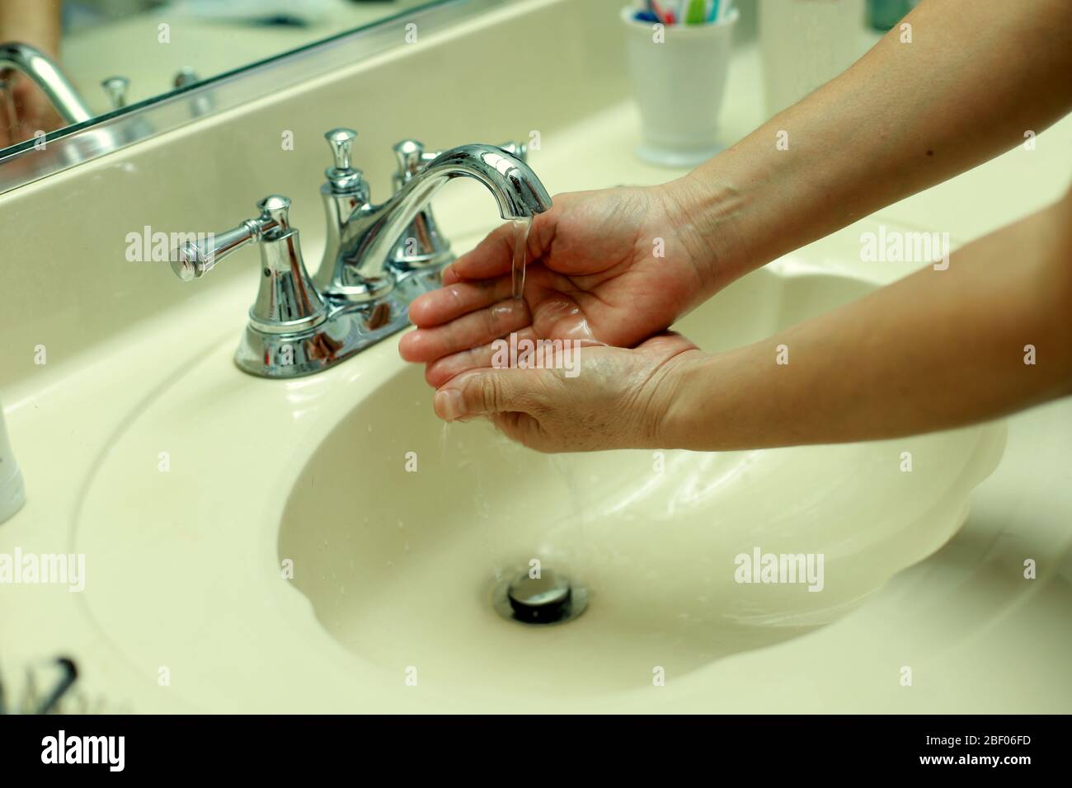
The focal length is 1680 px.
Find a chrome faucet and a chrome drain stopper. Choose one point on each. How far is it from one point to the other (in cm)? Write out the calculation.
Chrome faucet: pixel (352, 257), depth ≈ 90.5 cm
Chrome drain stopper: pixel (540, 598), depth ≈ 89.8 cm
Difference in the image plane ≈ 20.9 cm
Depth difference = 90.5 - 89.8 = 0.7 cm
Straight-line distance = sqrt(difference in the image plane^2 + depth difference^2) = sqrt(20.9^2 + 0.7^2) = 20.9 cm
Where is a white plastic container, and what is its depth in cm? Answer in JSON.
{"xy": [679, 86], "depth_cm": 109.1}
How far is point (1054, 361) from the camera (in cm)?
65.1
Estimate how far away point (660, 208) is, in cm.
91.4
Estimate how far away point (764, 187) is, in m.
0.90
